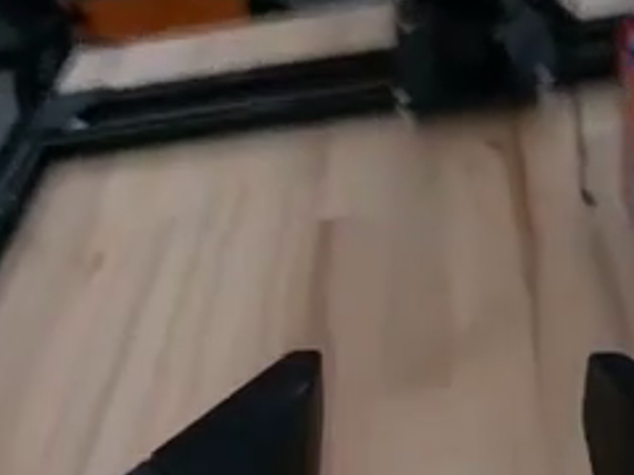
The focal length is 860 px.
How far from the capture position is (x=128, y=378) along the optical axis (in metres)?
0.541

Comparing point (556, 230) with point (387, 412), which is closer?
point (387, 412)

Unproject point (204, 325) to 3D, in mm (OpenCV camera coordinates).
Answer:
(-71, 57, 558)

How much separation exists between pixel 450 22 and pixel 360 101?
0.370 feet

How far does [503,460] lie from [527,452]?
0.013m

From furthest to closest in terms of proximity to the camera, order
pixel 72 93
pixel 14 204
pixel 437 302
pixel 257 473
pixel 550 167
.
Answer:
pixel 72 93, pixel 14 204, pixel 550 167, pixel 437 302, pixel 257 473

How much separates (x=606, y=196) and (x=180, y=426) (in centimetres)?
30.4

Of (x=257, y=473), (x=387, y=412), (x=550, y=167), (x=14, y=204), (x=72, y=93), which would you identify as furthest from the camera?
(x=72, y=93)

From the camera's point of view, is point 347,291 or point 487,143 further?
point 487,143

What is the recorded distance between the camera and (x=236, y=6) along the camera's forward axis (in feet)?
7.908

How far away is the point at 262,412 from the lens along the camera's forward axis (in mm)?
86

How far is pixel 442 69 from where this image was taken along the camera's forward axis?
0.631 metres

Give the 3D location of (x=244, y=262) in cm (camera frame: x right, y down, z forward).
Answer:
(-4.9, 1.7, 59.5)

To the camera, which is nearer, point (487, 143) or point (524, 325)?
point (524, 325)

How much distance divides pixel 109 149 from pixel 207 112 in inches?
3.66

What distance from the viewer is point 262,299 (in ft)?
1.848

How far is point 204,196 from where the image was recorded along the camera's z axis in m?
0.664

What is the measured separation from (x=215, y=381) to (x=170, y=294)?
92 mm

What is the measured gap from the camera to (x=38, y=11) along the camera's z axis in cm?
296.5

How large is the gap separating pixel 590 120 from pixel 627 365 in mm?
545

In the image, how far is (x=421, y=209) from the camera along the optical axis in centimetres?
58.7

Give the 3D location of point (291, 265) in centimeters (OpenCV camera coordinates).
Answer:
(-1.6, 1.9, 58.0)

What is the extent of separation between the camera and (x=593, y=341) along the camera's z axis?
1.532 feet
